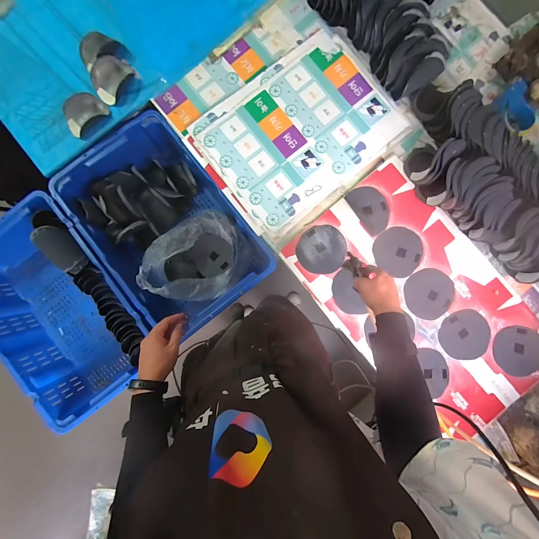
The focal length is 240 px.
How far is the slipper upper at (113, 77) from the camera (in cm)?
75.8
